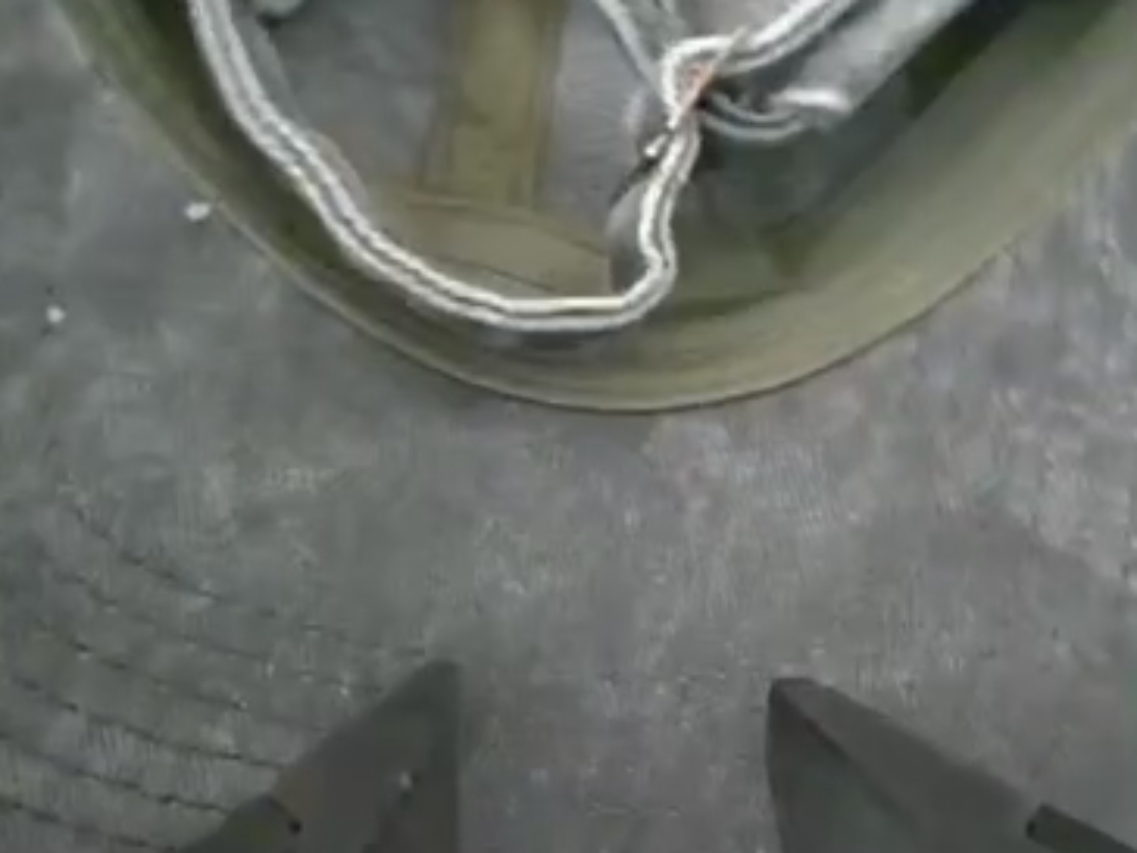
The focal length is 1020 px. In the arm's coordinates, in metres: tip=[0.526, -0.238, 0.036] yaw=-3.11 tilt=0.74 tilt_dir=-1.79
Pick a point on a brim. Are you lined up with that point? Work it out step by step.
Brim: pixel (601, 645)
Spot straight below the gripper: (617, 723)
Gap right in the image ≈ -0.002 m
Gap up in the image ≈ 0.009 m
Image right, in the arm's axes = (cos(yaw), sin(yaw)) = (cos(-3.11), sin(-3.11)) = (-1.000, -0.032)
Image up, in the arm's axes = (-sin(yaw), cos(yaw)) = (0.032, -1.000)
Move = gap right × image right + gap up × image up = -0.002 × (-1.000, -0.032) + 0.009 × (0.032, -1.000) = (0.002, -0.009) m
New position = tip + move = (0.526, -0.238) + (0.002, -0.009) = (0.528, -0.247) m
Length of the move = √(0.002² + (-0.009)²) = 0.009 m
Lined up (within 0.02 m)? 0.009 < 0.02, so yes
